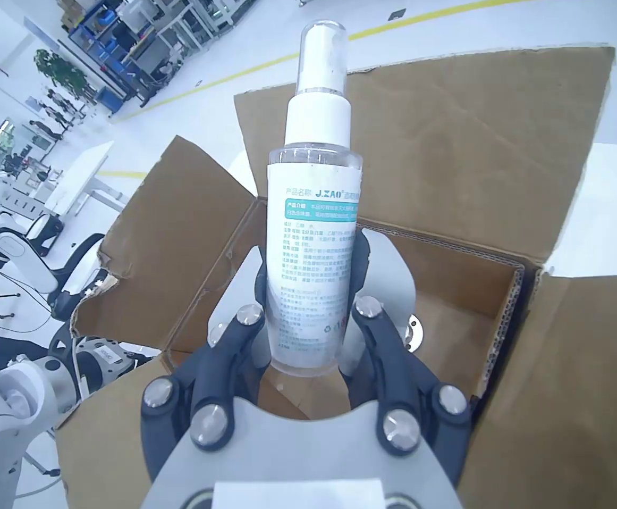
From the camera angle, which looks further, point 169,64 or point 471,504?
point 169,64

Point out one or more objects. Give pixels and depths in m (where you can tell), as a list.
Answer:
- spray bottle [313, 246]: 0.103 m
- box [459, 280]

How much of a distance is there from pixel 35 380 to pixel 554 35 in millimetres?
2125

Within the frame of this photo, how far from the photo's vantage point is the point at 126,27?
3949 millimetres

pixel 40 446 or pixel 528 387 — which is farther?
pixel 40 446

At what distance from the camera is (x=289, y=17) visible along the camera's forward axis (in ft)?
9.133

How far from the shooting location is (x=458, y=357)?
0.283 m

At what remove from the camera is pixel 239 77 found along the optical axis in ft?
8.923

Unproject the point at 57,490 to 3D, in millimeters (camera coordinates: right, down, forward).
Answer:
(-1555, 1465, 1377)

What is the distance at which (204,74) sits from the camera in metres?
3.352

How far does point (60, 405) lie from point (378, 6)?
291.8 centimetres

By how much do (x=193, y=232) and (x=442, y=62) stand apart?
284 millimetres

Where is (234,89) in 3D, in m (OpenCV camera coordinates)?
(-0.801, -1.746, 2.646)

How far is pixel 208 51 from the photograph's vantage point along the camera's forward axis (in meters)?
3.794

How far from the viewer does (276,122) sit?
0.879 ft

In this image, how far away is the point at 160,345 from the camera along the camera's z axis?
288 millimetres

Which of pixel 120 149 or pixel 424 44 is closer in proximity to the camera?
pixel 424 44

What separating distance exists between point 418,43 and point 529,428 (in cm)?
210.8
